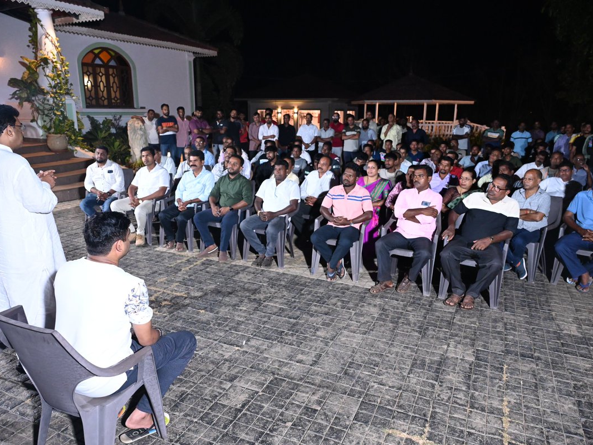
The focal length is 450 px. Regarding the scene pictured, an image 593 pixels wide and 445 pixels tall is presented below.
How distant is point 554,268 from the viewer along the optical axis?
5.27 meters

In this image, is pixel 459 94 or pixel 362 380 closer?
pixel 362 380

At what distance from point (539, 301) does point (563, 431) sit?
6.98 feet

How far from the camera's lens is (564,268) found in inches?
217

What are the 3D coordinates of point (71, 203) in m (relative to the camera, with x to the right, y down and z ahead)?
(-4.58, -0.40, 9.17)

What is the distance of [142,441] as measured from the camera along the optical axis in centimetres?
270

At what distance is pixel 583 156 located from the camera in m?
7.99

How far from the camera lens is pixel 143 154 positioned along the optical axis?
6557 mm

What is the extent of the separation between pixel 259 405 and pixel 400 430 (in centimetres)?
92

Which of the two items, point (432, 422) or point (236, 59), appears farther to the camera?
point (236, 59)

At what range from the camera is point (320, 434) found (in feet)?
9.19

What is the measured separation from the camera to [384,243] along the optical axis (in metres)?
4.97

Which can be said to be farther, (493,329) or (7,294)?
(493,329)

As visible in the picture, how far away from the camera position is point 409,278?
5.00m

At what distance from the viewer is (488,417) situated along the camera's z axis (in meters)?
2.99

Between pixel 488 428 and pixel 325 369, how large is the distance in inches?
45.5

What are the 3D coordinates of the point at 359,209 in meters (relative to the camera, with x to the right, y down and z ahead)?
(0.74, -0.16, 5.37)

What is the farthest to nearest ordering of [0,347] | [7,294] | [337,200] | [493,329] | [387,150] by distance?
1. [387,150]
2. [337,200]
3. [493,329]
4. [7,294]
5. [0,347]

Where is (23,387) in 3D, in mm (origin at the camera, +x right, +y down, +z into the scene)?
(-1944, 1178, 3199)

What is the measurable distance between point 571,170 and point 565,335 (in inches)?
117

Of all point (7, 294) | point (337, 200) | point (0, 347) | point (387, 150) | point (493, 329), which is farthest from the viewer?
point (387, 150)

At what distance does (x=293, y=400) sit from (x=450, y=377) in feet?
3.96

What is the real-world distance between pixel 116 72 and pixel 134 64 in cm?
63
